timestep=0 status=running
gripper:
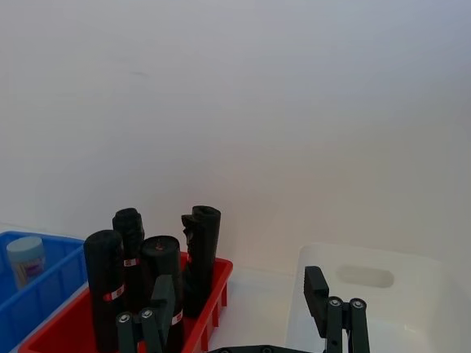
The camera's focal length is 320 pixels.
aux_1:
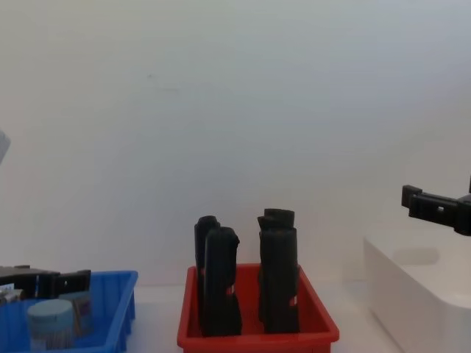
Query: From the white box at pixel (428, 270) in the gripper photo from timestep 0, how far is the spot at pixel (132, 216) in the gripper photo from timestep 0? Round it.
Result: The distance is about 0.41 meters.
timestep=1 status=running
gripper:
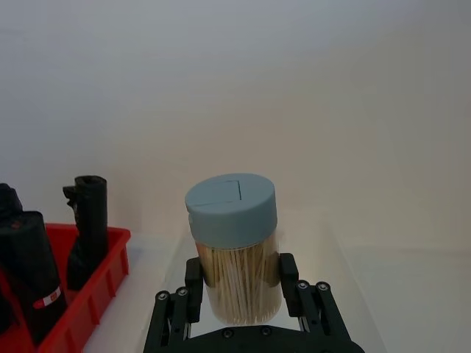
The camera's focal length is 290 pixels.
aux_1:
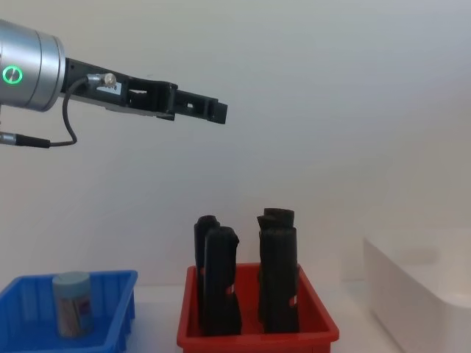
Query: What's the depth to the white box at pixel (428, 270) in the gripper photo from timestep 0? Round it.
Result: Roughly 0.42 meters.
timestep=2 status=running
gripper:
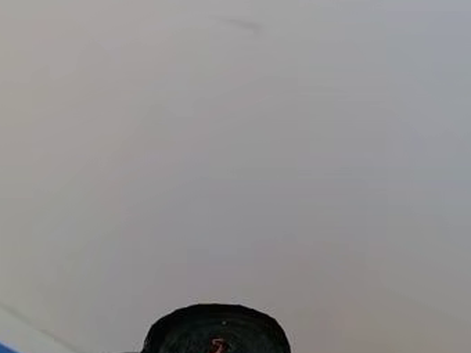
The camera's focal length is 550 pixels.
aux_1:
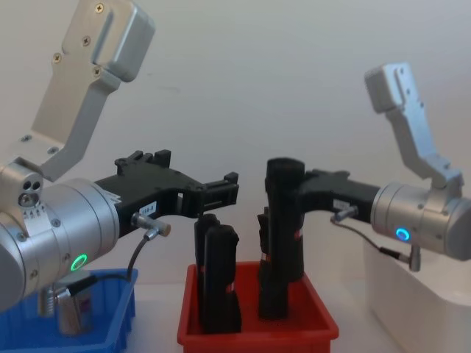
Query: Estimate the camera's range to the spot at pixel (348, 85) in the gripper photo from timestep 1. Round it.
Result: Depth: 0.42 meters.
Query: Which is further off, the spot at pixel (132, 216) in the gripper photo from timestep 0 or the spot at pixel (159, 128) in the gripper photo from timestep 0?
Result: The spot at pixel (159, 128) in the gripper photo from timestep 0 sits farther back.
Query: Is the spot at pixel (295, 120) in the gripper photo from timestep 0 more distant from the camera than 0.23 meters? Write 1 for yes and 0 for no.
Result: 1
